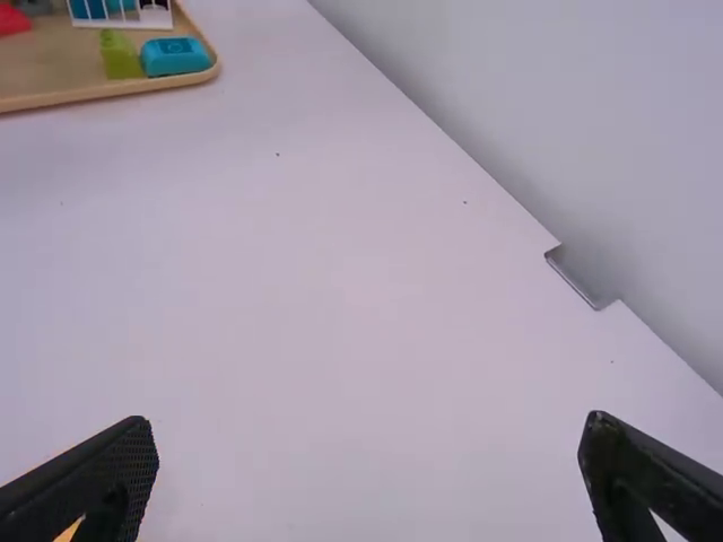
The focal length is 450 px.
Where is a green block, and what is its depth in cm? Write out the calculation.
Pixel: (120, 54)
Endpoints: (102, 58), (137, 50)
Apparent size = √((137 - 102)² + (58 - 50)²) = 36 px
Real size ≈ 3.2 cm
Distance from the camera = focal length · real size / apparent size = 450 · 3.2 / 36 = 40.0 cm
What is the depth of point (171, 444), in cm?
24.0
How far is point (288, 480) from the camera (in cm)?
24.0
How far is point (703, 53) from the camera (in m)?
0.292
